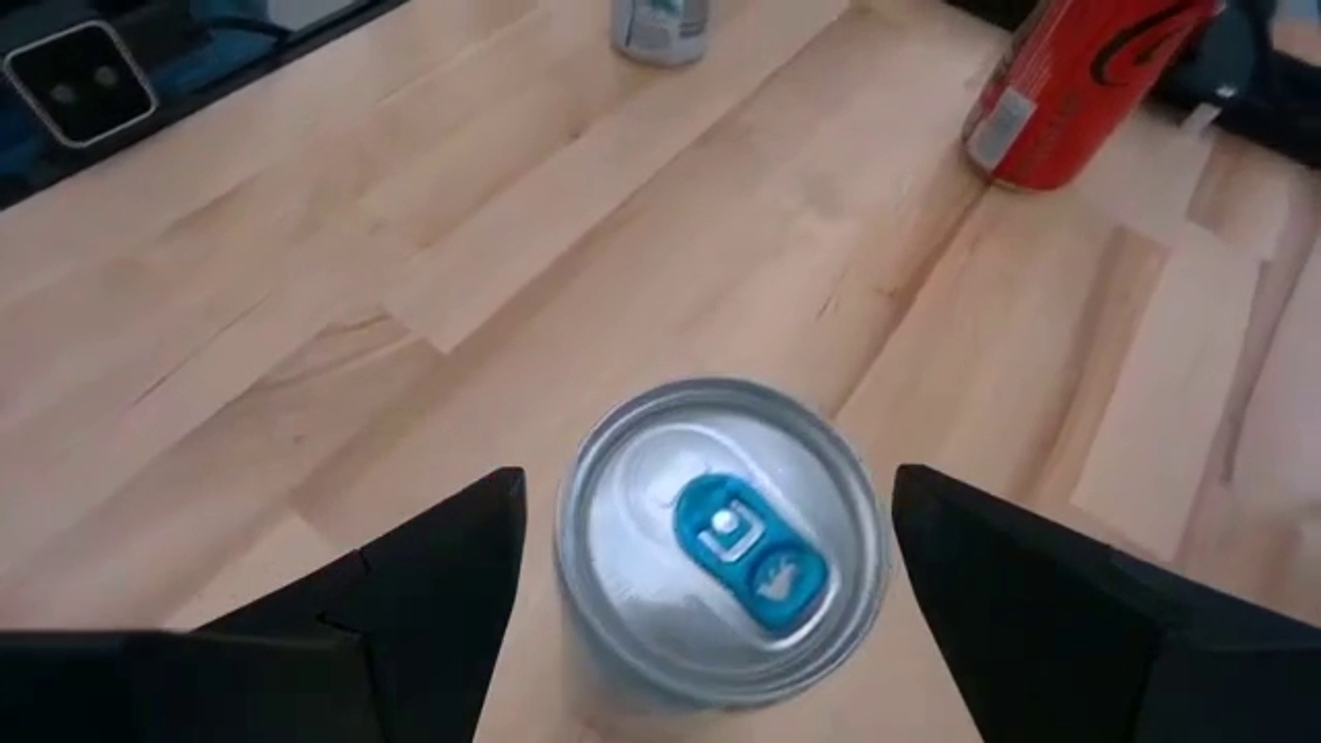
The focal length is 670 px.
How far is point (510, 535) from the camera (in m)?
0.095
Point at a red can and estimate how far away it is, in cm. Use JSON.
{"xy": [1094, 48], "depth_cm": 28.7}
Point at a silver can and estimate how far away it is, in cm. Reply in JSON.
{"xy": [723, 529], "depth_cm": 10.2}
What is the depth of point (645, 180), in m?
0.332
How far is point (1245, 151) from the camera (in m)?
0.396
